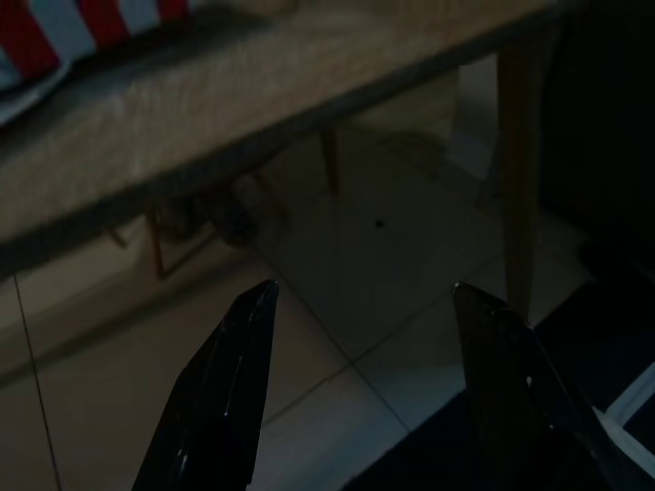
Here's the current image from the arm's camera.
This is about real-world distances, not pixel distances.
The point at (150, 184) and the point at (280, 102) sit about 2.4 inches from each other.
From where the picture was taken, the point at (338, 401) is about 32.8 inches away.
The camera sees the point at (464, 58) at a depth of 8.9 inches.
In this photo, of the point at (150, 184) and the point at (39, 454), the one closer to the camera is the point at (150, 184).
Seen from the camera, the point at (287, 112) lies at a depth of 6.8 inches.
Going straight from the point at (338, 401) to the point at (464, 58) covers 29.0 inches.
